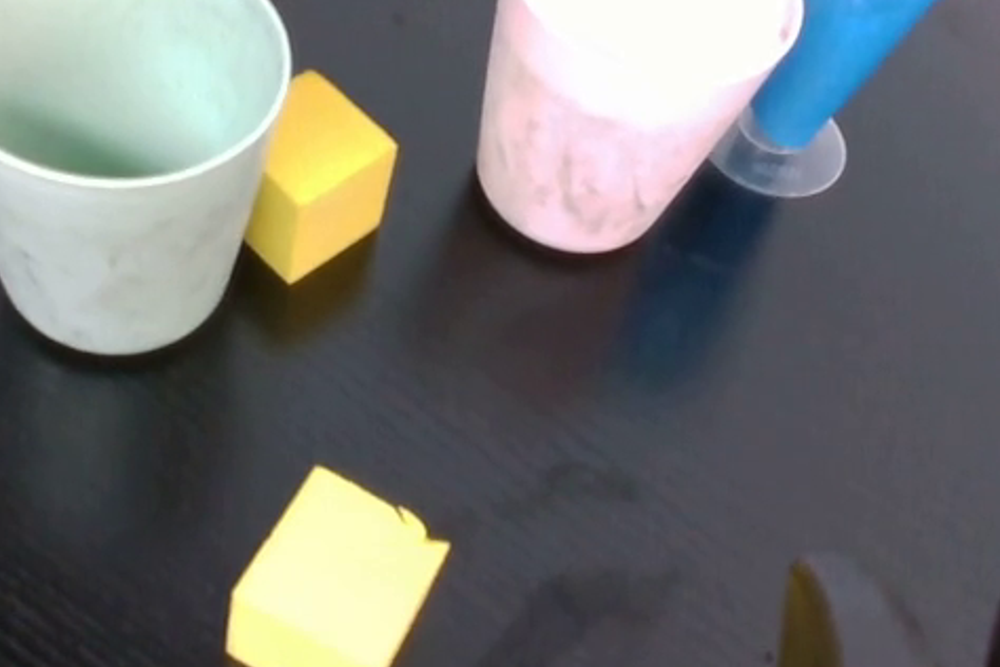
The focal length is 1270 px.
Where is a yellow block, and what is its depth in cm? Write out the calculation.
Pixel: (336, 589)
Endpoints: (257, 553), (408, 633)
Span in the image = sqrt((408 - 257)^2 + (633 - 553)^2) = 171 px
Actual span ≈ 3.7 cm
Distance = focal length * actual span / span in the image = 1270 * 3.7 / 171 = 27.5 cm
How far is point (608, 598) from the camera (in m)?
0.335
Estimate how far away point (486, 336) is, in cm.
37.5
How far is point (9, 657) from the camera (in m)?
0.297
